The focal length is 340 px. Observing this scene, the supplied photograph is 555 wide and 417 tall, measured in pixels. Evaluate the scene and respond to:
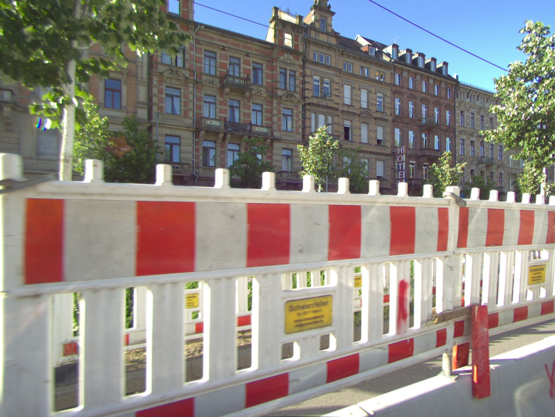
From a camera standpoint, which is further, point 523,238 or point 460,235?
point 523,238

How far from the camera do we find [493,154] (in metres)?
48.8

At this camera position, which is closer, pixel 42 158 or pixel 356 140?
pixel 42 158

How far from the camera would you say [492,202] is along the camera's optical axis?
4835 centimetres

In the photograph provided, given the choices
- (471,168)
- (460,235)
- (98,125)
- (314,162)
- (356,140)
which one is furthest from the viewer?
(471,168)

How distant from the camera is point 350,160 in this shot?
31.2 m

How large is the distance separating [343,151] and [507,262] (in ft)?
97.6

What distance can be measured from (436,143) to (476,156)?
8437mm

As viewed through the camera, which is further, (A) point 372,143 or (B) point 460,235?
(A) point 372,143

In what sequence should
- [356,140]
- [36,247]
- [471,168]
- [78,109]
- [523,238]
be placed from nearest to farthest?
[523,238] → [78,109] → [36,247] → [356,140] → [471,168]

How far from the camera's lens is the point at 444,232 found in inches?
77.4

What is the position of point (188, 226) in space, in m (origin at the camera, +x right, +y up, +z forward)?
(-7.23, -1.39, 28.63)

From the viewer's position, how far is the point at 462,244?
212 cm

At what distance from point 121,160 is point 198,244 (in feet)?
37.1

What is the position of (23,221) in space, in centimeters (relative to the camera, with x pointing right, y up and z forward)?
(-1734, -88, 2463)

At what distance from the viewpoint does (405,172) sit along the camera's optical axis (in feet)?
133

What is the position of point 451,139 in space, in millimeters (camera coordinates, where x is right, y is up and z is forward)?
(23471, 8862, 44526)

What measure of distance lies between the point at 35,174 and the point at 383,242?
28.7 m

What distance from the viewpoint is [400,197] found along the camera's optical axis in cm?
3825

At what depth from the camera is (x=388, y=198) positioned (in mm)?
39222

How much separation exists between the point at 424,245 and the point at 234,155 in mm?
30576

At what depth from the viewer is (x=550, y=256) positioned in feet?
8.61

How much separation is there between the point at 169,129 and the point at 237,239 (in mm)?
17569
